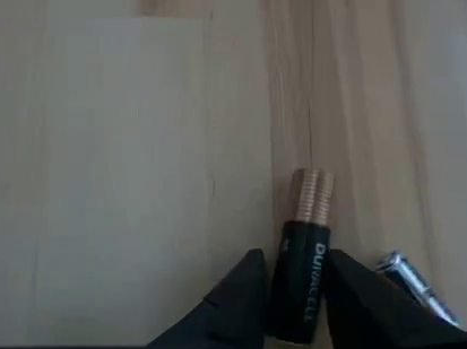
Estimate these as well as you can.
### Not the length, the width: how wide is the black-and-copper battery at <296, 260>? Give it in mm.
Approx. 13 mm.

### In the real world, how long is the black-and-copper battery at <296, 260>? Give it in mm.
Approx. 48 mm.

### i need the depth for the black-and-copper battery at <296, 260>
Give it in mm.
Approx. 99 mm.

